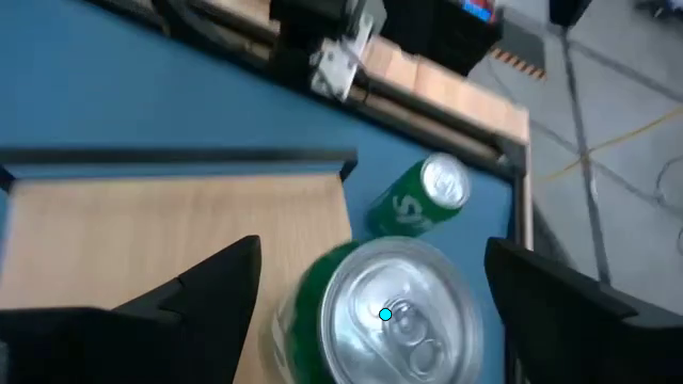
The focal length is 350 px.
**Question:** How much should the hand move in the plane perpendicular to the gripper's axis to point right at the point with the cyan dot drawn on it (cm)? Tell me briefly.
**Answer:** Shift it 0.2 centimeters to the right and 1.6 centimeters down.

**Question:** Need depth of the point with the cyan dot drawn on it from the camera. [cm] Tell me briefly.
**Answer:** Around 10.5 centimeters.

